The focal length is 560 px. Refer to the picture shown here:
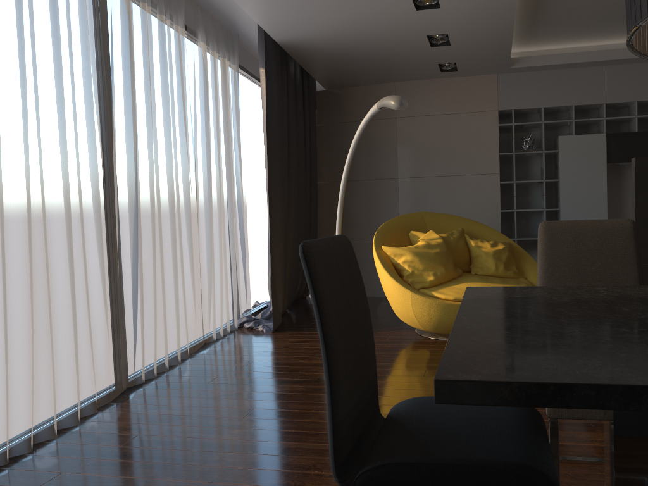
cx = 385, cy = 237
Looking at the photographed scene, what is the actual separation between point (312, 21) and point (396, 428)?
3641 millimetres

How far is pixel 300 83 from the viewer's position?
19.5 ft

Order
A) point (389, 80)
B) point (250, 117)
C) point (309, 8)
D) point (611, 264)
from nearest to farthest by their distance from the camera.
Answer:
1. point (611, 264)
2. point (309, 8)
3. point (250, 117)
4. point (389, 80)

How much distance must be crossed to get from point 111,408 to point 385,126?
14.3 feet

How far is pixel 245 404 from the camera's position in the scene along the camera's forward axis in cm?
302

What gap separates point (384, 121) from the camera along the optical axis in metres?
6.48

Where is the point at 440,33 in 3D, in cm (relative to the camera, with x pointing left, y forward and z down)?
(-47, 468, -172)

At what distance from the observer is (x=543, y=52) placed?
5978 millimetres

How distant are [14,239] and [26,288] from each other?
0.22 metres

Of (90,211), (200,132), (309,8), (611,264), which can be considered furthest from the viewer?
(200,132)

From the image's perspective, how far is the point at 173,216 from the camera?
382cm

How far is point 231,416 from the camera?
2860mm

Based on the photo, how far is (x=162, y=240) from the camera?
3791 mm

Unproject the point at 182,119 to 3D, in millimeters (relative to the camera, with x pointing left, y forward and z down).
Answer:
(1458, 4007, -851)

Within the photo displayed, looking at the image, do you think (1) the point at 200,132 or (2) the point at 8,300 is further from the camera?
(1) the point at 200,132

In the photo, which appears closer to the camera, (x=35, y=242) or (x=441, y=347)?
(x=35, y=242)

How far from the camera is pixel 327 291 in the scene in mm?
1274

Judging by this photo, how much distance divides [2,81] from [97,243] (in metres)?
0.91

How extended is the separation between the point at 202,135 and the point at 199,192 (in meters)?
0.45

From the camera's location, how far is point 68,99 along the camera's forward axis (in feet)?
9.27

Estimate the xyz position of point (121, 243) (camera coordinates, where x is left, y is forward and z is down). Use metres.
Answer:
(1.56, 3.29, 0.03)

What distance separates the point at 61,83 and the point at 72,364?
1374 millimetres

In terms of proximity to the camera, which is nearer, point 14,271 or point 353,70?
point 14,271
